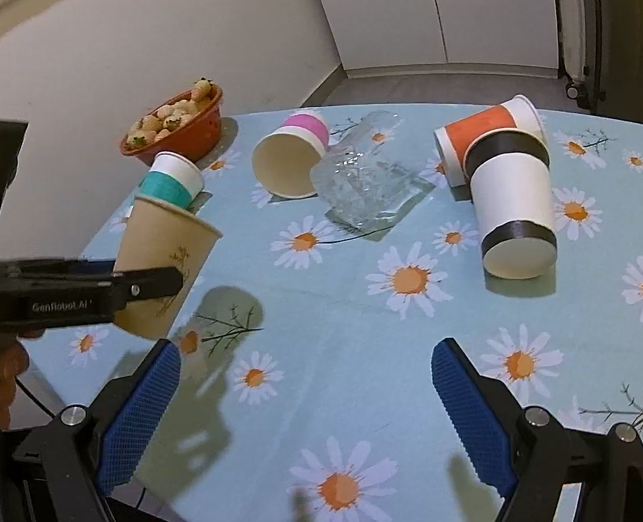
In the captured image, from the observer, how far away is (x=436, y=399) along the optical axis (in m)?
0.20

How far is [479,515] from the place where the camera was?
0.472 ft

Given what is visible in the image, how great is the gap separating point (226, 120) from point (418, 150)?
1.192 ft

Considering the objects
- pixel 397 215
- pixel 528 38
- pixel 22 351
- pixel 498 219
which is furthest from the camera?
pixel 528 38

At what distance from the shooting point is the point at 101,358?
30.1cm

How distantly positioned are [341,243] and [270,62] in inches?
44.35

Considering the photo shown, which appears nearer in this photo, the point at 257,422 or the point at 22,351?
the point at 22,351

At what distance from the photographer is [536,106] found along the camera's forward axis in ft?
3.44

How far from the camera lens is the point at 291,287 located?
0.956ft

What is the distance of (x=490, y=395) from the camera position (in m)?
0.08

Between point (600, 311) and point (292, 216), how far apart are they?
287mm

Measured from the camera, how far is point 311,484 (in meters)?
0.18

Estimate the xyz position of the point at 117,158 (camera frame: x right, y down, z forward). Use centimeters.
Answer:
(-48.9, -24.4, 72.7)

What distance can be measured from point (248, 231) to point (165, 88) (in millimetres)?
706

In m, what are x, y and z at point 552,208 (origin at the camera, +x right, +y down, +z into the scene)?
(0.158, -0.035, 0.203)

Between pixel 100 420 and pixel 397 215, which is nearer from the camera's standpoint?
pixel 100 420

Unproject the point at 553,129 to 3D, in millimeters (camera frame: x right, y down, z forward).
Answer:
(264, -145, 318)

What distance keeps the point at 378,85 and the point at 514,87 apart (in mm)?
611

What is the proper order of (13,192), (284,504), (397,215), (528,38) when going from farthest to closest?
(528,38) → (13,192) → (397,215) → (284,504)

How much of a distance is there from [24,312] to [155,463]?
0.545ft

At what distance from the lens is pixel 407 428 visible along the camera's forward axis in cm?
19.3

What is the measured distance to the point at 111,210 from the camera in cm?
73.9

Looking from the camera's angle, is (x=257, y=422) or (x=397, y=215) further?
(x=397, y=215)
